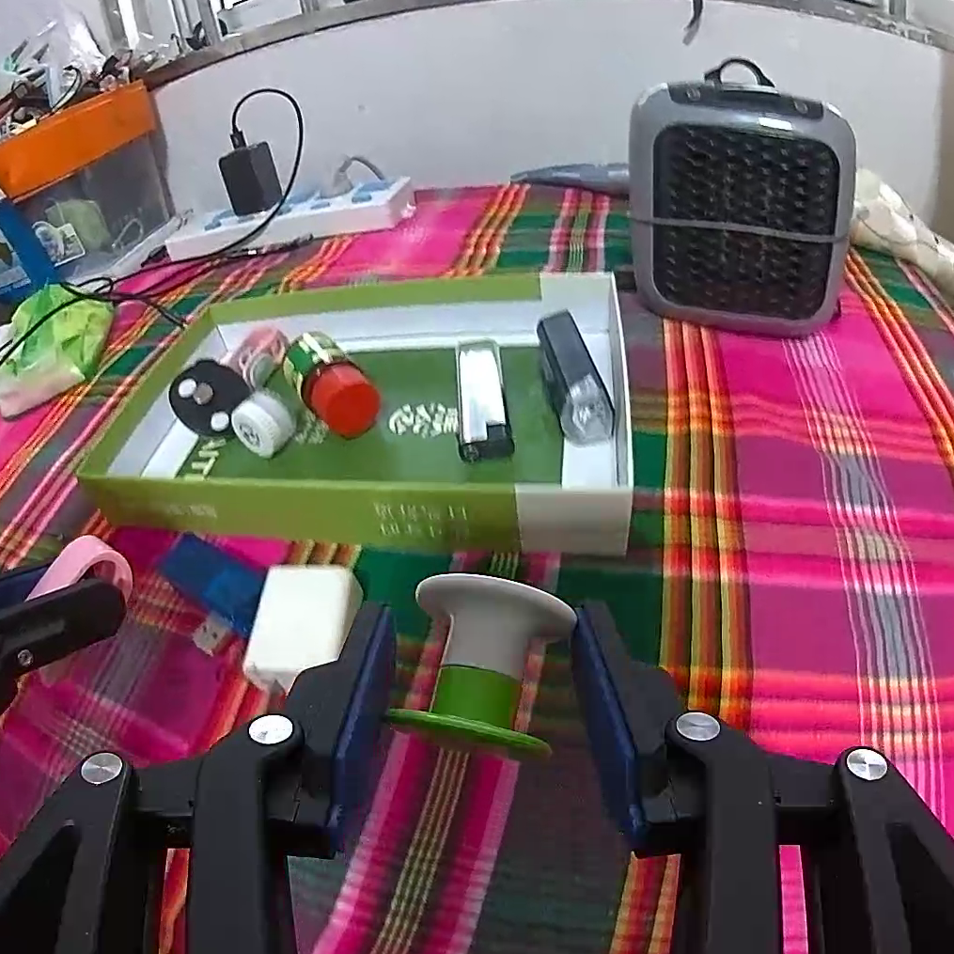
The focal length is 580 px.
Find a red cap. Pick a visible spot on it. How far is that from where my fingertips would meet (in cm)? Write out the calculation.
Where the fingertips would meet: pixel (481, 629), depth ≈ 12.9 cm
Red cap: pixel (341, 396), depth ≈ 24.5 cm
Forward = object depth − fingertip depth = 24.5 − 12.9 = 11.6 cm
Right of the fingertips ≈ -6.0 cm
Down from the fingertips ≈ -6.9 cm
Distance = √(forward² + right² + down²) = √(11.6² + (-6.0)² + (-6.9)²) = 14.8 cm
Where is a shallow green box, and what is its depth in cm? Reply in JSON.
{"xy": [383, 509], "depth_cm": 19.9}
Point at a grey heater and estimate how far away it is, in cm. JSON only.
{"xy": [743, 175], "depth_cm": 22.5}
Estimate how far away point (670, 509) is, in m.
0.212
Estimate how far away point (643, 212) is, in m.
0.263
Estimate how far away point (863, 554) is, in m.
0.182
